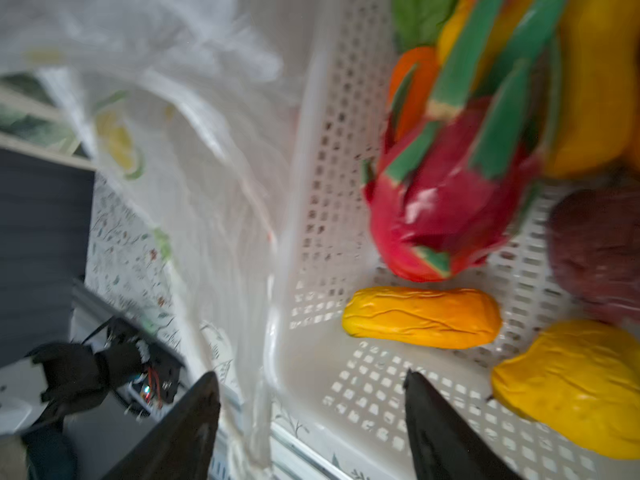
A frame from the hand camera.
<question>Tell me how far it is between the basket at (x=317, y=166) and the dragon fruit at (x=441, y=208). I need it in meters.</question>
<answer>0.090 m</answer>
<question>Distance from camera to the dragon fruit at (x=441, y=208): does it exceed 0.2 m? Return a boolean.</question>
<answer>false</answer>
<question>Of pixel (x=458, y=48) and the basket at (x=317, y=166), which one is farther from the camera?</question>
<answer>the basket at (x=317, y=166)</answer>
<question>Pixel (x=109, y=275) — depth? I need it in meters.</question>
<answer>0.530 m</answer>
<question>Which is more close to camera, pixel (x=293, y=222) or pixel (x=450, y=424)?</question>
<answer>pixel (x=450, y=424)</answer>
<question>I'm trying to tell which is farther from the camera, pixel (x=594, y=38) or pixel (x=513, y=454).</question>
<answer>pixel (x=513, y=454)</answer>
